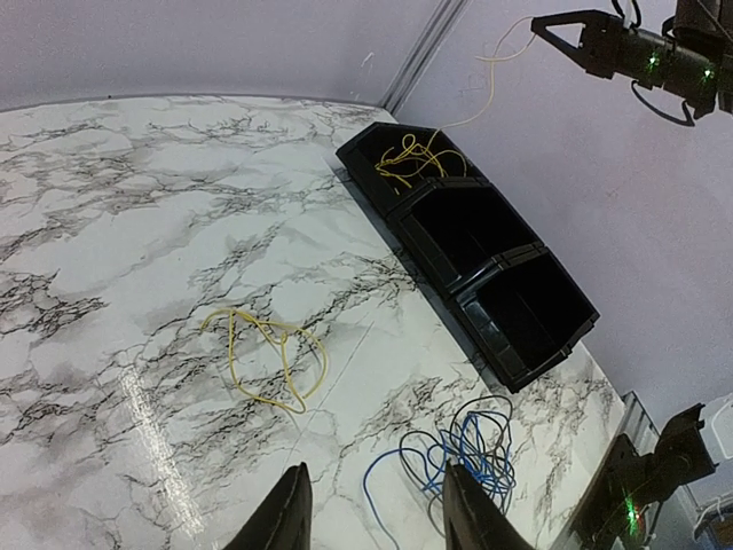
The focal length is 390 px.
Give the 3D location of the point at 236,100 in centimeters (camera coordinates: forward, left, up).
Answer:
(50.9, 20.5, 27.2)

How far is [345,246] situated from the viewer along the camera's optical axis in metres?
0.419

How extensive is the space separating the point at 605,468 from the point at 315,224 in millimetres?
467

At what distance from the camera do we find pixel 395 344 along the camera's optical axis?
1.210 feet

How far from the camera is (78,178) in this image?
30.3 cm

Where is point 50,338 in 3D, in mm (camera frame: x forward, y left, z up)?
(216, 239, -41)

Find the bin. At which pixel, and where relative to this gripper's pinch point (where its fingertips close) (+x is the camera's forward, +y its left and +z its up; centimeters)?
(469, 230), offset (46.0, -13.8, 12.9)

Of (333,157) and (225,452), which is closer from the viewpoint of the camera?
(225,452)

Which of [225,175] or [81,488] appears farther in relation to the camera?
[225,175]

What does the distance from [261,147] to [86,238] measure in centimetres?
25.7

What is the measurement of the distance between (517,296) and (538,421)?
18.6cm

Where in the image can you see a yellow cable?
[493, 87]

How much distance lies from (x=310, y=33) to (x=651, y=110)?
539 mm

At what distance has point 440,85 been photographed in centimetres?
68.4

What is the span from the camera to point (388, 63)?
67.3cm

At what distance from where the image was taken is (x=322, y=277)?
0.378 meters

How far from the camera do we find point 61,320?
0.745 ft

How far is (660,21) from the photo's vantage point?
1.211ft

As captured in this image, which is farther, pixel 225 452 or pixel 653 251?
pixel 653 251
